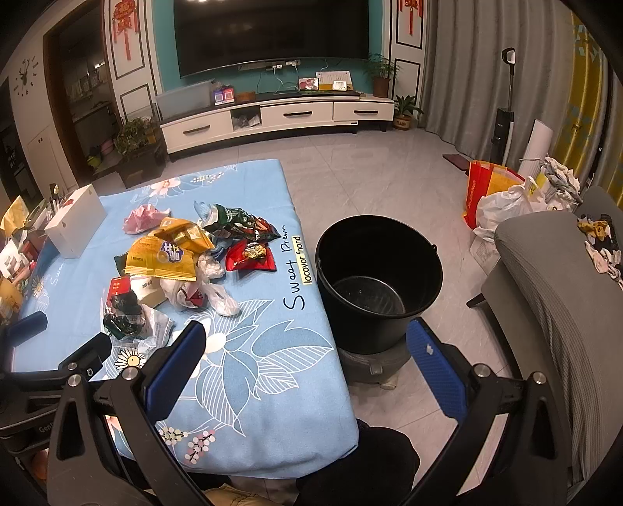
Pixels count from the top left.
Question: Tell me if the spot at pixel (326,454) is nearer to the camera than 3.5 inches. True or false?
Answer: False

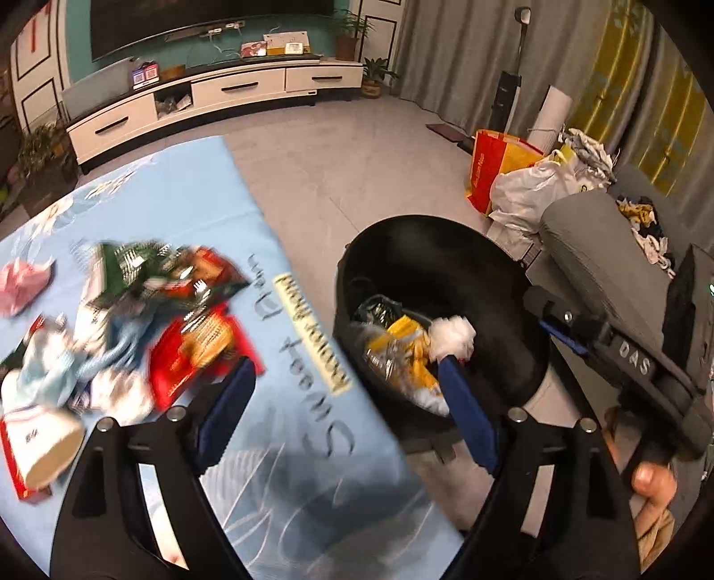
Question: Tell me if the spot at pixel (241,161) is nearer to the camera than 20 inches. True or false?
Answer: False

